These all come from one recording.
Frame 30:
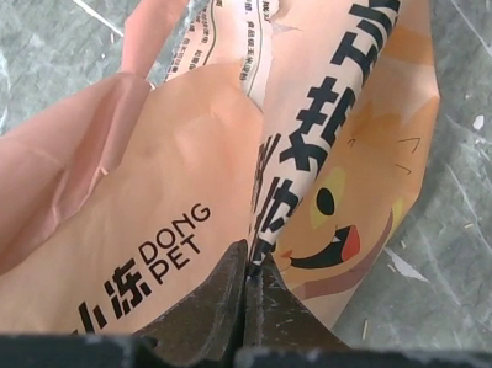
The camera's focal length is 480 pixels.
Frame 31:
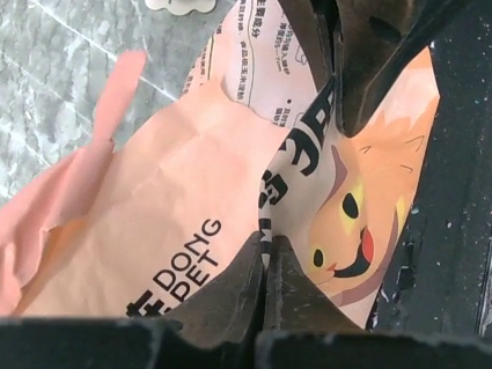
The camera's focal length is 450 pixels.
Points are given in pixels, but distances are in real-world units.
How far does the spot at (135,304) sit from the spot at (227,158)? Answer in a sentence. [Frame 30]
The spot at (135,304) lies at a distance from the spot at (227,158) of about 2.3 inches.
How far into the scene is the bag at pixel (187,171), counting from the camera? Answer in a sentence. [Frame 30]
The depth of the bag at pixel (187,171) is 6.6 inches.
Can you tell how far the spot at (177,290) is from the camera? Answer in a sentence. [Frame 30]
Along the camera's viewing axis, the spot at (177,290) is 6.0 inches out.
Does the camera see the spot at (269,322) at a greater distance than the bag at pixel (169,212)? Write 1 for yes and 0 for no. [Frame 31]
0
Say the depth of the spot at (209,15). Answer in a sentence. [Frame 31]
Seen from the camera, the spot at (209,15) lies at a depth of 11.8 inches.
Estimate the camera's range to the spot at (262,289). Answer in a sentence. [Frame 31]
Measured from the camera, the spot at (262,289) is 3.7 inches away.
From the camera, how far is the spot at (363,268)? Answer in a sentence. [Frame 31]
The distance from the camera to the spot at (363,268) is 7.1 inches.
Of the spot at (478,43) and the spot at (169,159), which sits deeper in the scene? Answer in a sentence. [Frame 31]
Depth comparison of the spot at (478,43) and the spot at (169,159): the farther is the spot at (478,43).
